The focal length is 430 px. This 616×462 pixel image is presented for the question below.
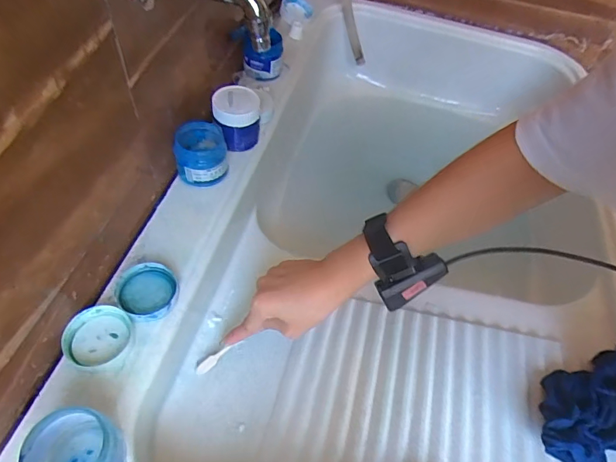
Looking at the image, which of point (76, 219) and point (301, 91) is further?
point (301, 91)

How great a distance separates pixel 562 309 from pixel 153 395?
1.522 feet

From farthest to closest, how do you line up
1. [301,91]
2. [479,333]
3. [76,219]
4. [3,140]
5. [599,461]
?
[301,91]
[479,333]
[599,461]
[76,219]
[3,140]

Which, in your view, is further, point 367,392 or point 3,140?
point 367,392

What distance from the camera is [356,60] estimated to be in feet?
2.968

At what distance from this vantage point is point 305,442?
0.409 meters

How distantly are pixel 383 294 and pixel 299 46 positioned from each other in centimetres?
51.3

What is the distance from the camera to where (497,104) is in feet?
2.981

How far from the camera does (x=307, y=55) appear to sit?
0.779 m

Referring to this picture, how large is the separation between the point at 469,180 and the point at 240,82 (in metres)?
0.414

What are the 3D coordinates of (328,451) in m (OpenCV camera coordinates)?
(0.020, 0.208, 0.403)

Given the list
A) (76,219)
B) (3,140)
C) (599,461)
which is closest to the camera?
(3,140)

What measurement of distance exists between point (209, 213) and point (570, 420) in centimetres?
41.8

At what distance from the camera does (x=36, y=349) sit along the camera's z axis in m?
0.345

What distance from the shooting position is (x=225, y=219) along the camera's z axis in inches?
19.98

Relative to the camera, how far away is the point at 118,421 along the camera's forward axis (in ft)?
1.160

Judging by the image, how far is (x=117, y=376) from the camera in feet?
1.196

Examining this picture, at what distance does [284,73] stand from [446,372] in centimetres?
50.1

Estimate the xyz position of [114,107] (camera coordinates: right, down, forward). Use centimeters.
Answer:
(-16.3, -10.4, 36.1)

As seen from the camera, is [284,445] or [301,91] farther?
[301,91]

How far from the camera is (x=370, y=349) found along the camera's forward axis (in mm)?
467

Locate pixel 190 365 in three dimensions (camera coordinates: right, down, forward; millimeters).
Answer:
(-125, 142, 454)
